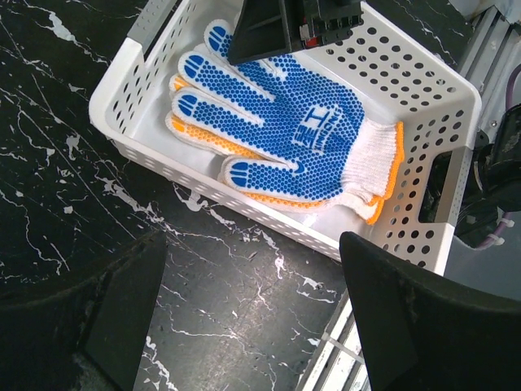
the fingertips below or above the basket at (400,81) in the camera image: Below.
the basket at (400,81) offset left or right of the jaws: 14.4 cm right.
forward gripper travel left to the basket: 21.0 cm.
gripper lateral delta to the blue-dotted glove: 1.6 cm right.
